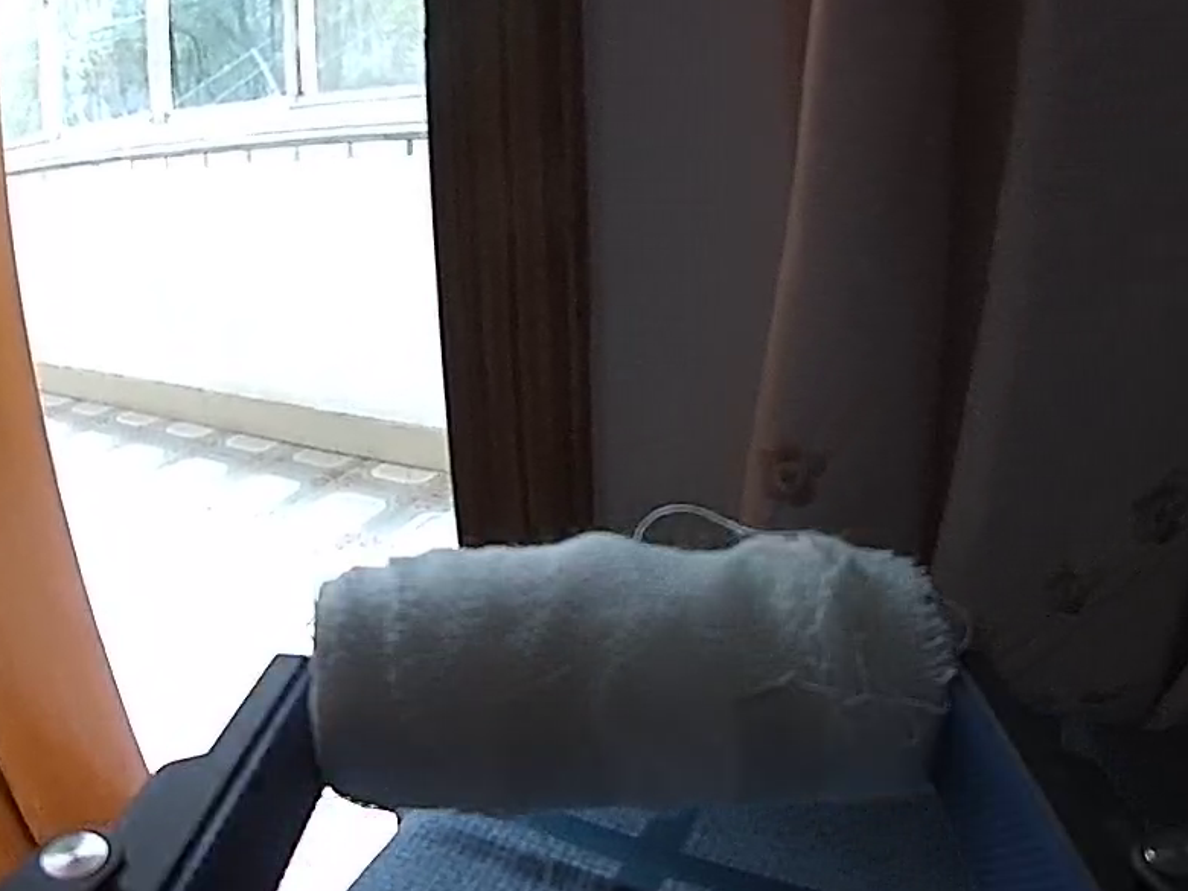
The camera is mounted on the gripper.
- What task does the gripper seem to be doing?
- It seems to be holding or moving a roll of pale fabric.
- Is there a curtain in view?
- Yes, a curtain hangs on the right side.
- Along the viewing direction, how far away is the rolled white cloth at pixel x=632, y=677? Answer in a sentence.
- The rolled white cloth at pixel x=632, y=677 sits 10.2 cm from the camera.
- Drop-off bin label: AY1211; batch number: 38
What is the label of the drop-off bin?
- AY1211
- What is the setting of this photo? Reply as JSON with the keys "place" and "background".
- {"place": "indoors, by an opening to a bright area with windows", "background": "dark wooden frame, curtain and white wall"}
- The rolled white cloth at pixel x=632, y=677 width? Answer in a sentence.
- To fit around the rolled white cloth at pixel x=632, y=677, the fingers should spread 3.3 cm.
